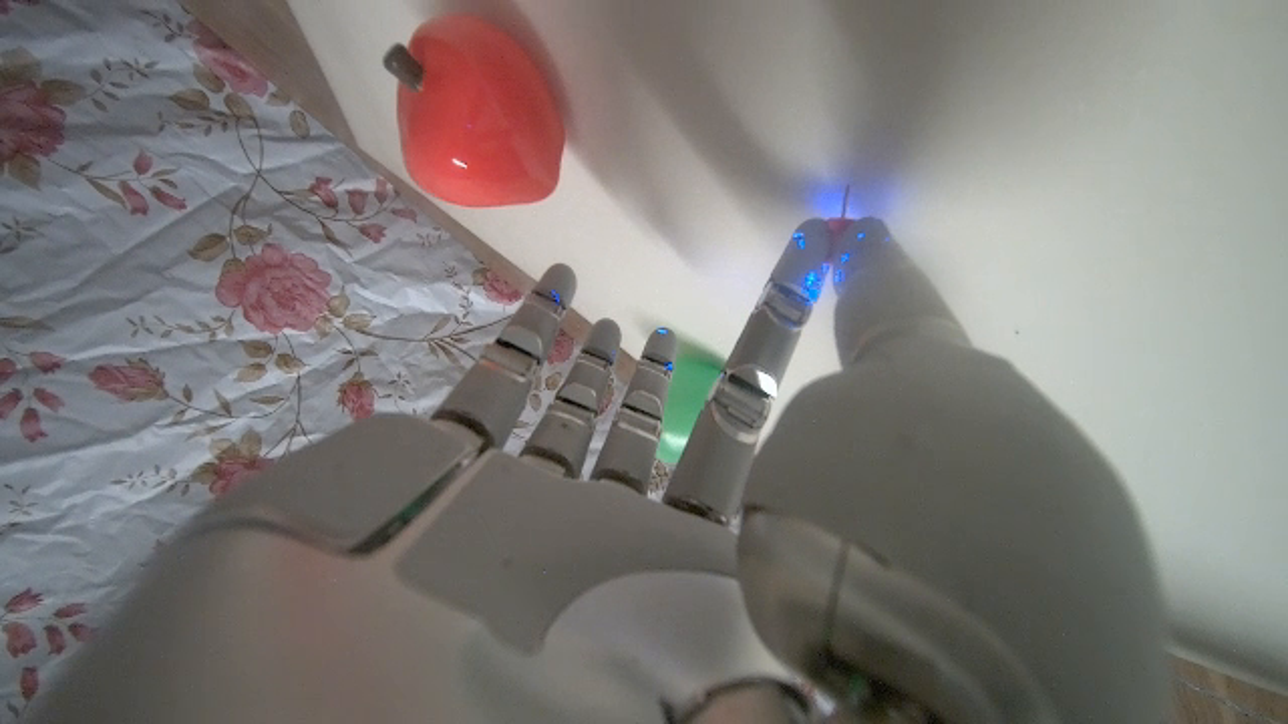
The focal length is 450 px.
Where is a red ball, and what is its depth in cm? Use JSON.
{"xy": [479, 137], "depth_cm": 14.7}
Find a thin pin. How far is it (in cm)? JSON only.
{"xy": [846, 198], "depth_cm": 13.5}
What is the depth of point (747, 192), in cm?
15.8
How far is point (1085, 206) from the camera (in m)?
0.10
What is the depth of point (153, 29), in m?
0.38
